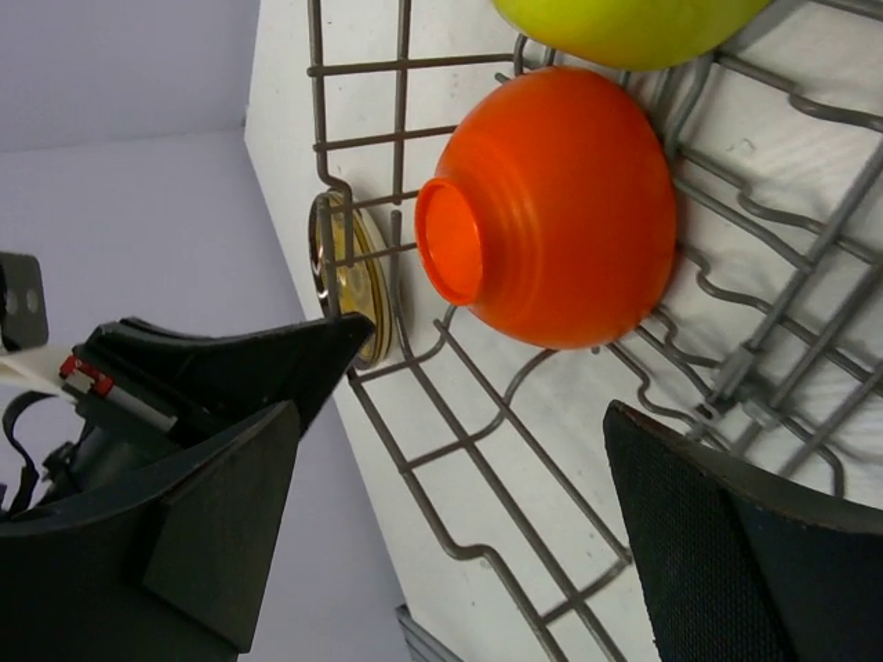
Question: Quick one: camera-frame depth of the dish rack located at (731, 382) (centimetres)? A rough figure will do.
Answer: 18cm

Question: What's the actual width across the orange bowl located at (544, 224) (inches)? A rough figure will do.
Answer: 4in

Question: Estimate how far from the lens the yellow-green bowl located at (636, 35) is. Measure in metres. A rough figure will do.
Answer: 0.14m

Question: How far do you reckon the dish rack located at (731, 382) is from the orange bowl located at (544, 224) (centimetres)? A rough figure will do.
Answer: 8cm

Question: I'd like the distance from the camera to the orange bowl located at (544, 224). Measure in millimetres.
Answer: 173mm

